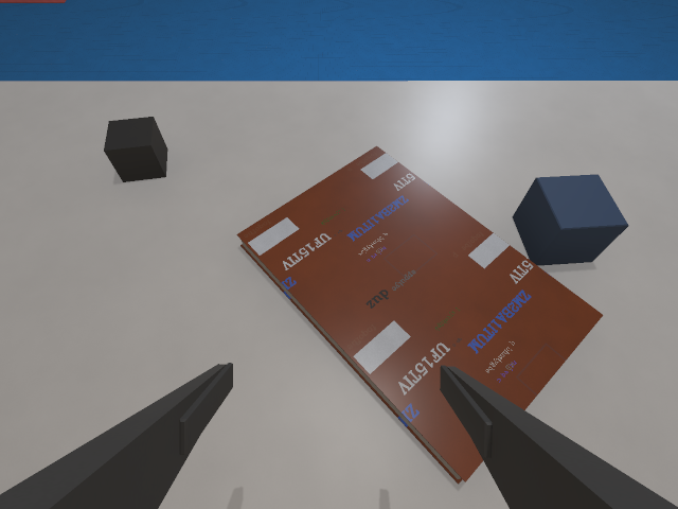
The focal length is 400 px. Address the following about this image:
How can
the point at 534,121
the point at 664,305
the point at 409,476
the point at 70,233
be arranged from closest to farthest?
the point at 409,476 < the point at 664,305 < the point at 70,233 < the point at 534,121

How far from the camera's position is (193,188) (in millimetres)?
367

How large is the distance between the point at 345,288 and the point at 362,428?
0.094 m

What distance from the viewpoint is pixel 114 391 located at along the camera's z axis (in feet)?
0.880

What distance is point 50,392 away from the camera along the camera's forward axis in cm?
26.7

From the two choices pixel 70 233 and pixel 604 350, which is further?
pixel 70 233

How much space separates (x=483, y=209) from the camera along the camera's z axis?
36.0 centimetres

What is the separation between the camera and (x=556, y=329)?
28.1cm

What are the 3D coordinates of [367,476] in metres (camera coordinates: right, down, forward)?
(0.017, 0.134, 0.244)

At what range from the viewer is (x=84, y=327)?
0.293 metres

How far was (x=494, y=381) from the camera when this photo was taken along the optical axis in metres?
0.261

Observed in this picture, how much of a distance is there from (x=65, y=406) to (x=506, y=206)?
0.371m

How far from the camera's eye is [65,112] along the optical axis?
0.421 m

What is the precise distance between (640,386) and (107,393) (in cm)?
35.9

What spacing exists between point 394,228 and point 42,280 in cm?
27.7

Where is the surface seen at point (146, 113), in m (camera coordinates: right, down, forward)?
(-0.200, -0.146, 0.422)

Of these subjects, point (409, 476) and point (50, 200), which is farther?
point (50, 200)

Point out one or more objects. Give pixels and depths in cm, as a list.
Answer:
- book (417, 296): 29.3 cm
- block (568, 220): 29.0 cm
- cube (136, 148): 34.2 cm
